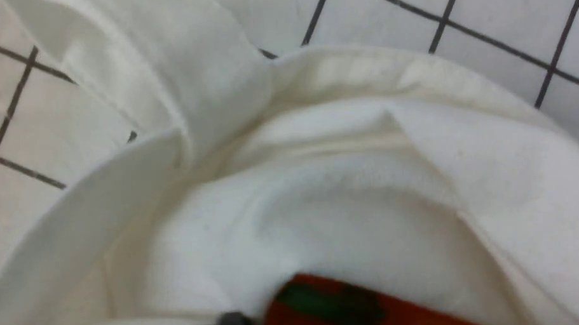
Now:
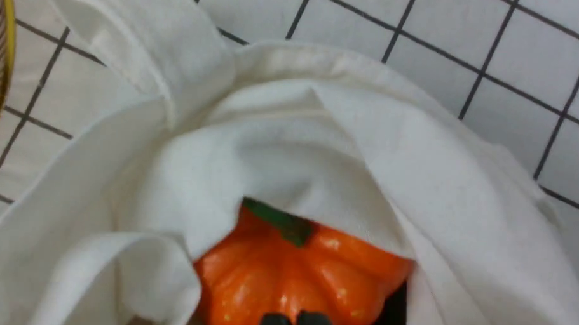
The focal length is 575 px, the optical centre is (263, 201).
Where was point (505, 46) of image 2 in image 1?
out of view
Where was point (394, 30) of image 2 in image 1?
[439, 21]
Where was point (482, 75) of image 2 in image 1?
[552, 71]
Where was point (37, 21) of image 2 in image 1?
[0, 37]
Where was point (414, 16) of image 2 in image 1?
[462, 1]
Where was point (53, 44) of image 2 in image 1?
[21, 65]
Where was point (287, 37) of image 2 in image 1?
[307, 38]
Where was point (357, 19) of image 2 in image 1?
[393, 10]
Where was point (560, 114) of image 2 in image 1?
out of view
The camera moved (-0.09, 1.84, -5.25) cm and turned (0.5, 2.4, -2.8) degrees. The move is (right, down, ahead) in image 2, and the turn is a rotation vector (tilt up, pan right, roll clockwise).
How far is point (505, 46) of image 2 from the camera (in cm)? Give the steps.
Same point in image 1: out of view, so can't triangulate
Depth ≈ 29.6 cm
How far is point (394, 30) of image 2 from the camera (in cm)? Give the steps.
Same point in image 1: (439, 21)
Lens distortion: small
Corrected for the turn = (439, 21) rotated by (-0.5, -2.4, 2.8) degrees = (421, 37)
Parallax in x = 421 - 394 = 27 px
Pixels from centre = 421 - 263 = 158 px
Depth = (focal length * move right - pixels from centre * move ahead) / parallax = (575 * (-0.09) - 158 * (-5.25)) / 27 = (-51.75 - (-829.5)) / 27 = 777.75 / 27 = 28.8 cm
